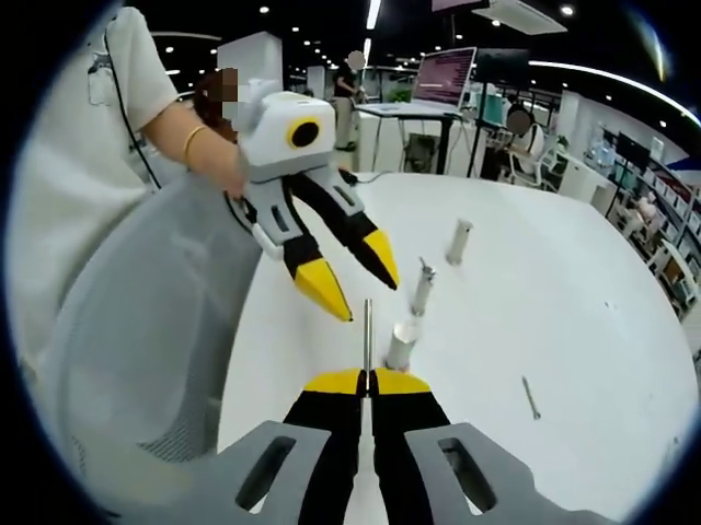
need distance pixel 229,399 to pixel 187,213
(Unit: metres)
about 0.221 m

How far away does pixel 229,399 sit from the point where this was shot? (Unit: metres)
about 0.166 m

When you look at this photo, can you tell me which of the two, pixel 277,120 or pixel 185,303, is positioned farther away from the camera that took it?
pixel 185,303

